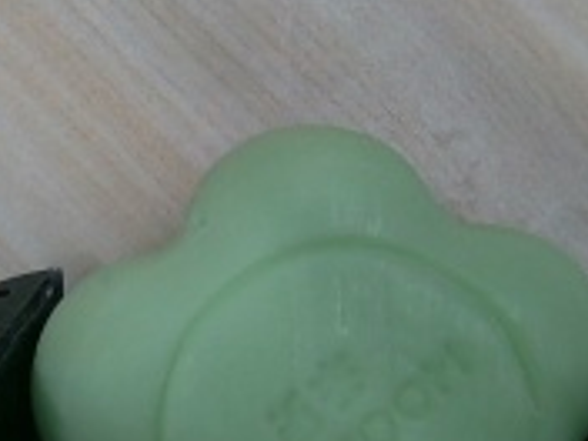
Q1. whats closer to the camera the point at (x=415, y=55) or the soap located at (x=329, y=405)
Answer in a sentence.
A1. The soap located at (x=329, y=405) is nearer the lens.

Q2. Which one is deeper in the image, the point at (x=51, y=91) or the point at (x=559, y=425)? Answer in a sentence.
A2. I'd go with the point at (x=51, y=91).

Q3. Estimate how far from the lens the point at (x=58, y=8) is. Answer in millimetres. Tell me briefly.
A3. Somewhere near 108 mm.

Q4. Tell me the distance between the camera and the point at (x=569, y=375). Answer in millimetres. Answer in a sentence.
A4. It's 69 mm away.

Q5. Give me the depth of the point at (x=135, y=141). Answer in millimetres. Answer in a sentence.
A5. Its depth is about 108 mm.

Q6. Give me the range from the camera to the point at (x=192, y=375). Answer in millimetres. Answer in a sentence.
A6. The camera is 61 mm from the point at (x=192, y=375).

